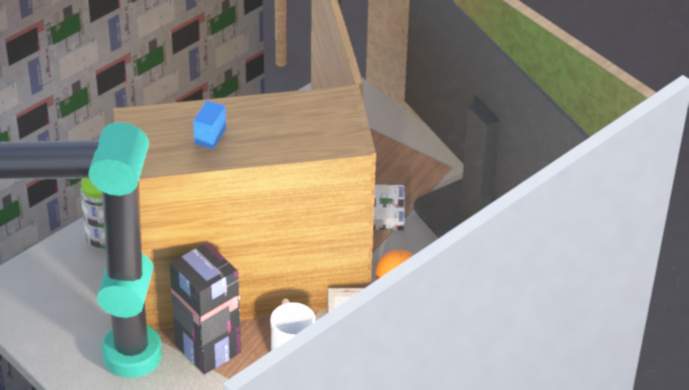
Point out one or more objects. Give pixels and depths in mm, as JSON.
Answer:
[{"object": "monitor", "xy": [478, 112], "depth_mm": 3194}]

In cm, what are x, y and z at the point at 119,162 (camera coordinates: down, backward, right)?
(-4.7, -279.4, -32.9)

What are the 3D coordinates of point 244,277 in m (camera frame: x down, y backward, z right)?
(0.137, -3.159, -0.165)

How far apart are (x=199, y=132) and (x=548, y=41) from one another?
677 mm

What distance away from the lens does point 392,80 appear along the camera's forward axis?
3736mm

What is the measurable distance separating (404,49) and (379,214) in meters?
0.42

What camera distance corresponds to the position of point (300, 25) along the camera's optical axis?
5206 mm

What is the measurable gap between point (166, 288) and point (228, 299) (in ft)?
0.45

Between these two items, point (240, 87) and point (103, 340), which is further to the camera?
point (240, 87)

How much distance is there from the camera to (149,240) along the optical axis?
306.1 cm

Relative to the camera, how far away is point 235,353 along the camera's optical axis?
317.1 cm

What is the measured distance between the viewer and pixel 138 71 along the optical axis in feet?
12.12

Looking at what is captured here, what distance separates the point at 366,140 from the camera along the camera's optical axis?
3.03 metres

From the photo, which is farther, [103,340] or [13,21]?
[13,21]

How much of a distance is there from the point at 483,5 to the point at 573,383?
688mm

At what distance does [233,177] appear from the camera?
2990 mm

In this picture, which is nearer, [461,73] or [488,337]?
[488,337]

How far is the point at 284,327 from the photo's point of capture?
124.52 inches
